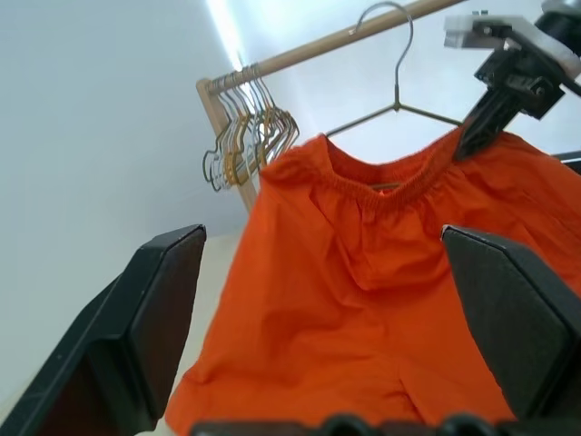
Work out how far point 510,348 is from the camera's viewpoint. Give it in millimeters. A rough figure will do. The camera is 75 millimetres from point 510,348.
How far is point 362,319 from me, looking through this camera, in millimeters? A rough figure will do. It's 330 millimetres away.
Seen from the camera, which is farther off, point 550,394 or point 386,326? point 386,326
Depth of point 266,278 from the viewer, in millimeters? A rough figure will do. Looks like 315 millimetres.
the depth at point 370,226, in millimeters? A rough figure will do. That's 343 millimetres.
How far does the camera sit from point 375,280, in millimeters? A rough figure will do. The camera is 329 millimetres from point 375,280.
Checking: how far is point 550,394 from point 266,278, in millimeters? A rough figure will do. Around 259 millimetres, point to point.
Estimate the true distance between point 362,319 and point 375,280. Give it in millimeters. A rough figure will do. Around 38 millimetres.
